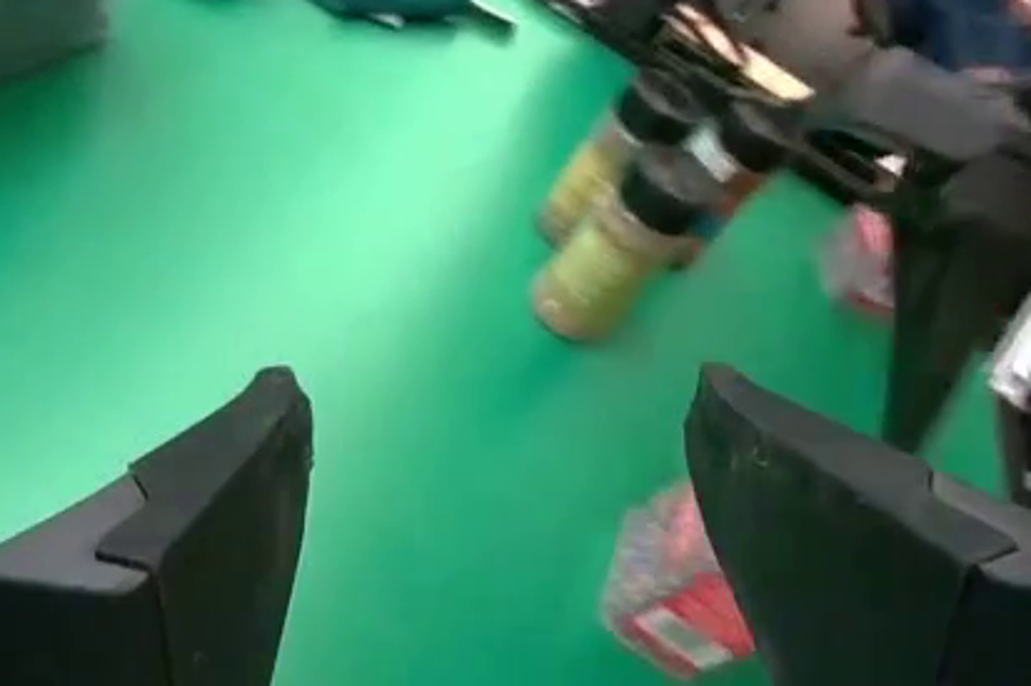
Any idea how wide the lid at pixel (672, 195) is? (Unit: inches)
1.5 inches

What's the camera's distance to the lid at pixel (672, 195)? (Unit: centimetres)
35.7 centimetres

